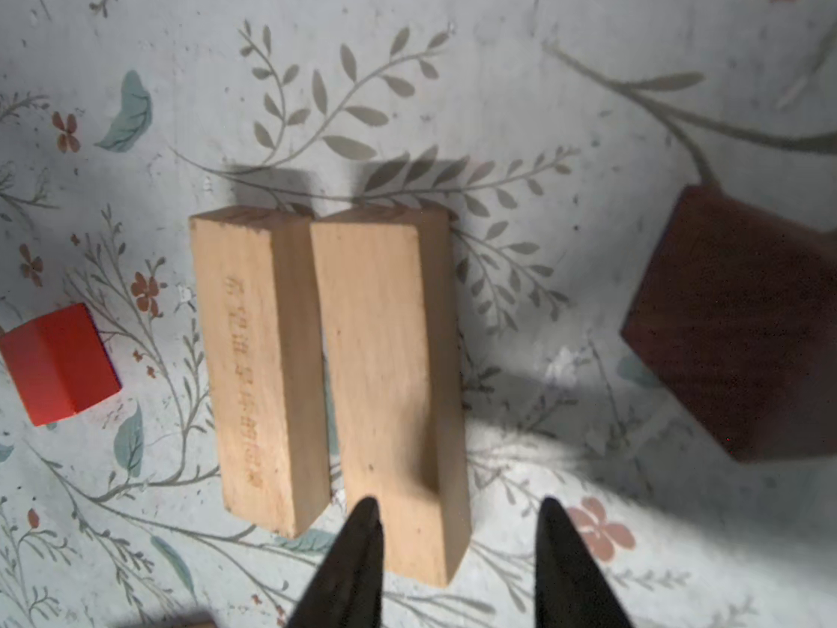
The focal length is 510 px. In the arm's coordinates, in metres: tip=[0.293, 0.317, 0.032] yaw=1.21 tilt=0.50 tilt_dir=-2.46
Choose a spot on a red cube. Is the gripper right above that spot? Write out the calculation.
Red cube: at (52, 350)
Where the gripper would land: (493, 460)
Offset right in the image ≈ -0.137 m
Offset up in the image ≈ 0.006 m
Image right, in the arm's axes = (cos(yaw), sin(yaw)) = (cos(1.21), sin(1.21)) = (0.353, 0.936)
Image up, in the arm's axes = (-sin(yaw), cos(yaw)) = (-0.936, 0.353)
Move = offset right × image right + offset up × image up = -0.137 × (0.353, 0.936) + 0.006 × (-0.936, 0.353) = (-0.054, -0.126) m
New position = tip + move = (0.293, 0.317) + (-0.054, -0.126) = (0.239, 0.191) m
Length of the move = √((-0.054)² + (-0.126)²) = 0.137 m
Lined up (within 0.02 m)? 0.137 ≥ 0.02, so no
